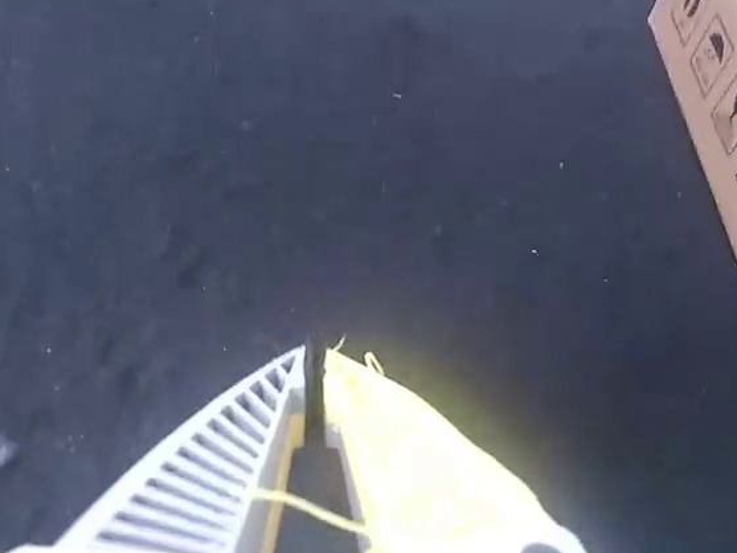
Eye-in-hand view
(1) So how far away from us is point (467,270) in this picture, in millimeters? Return JSON.
Solution: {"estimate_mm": 226}
(2) Which has more distance from the camera: point (733,73) or point (15,388)? Return JSON.
Solution: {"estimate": "point (733,73)"}
(3) What depth would a depth sensor at the camera report for point (408,226), in millimeters? Return JSON.
Solution: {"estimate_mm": 237}
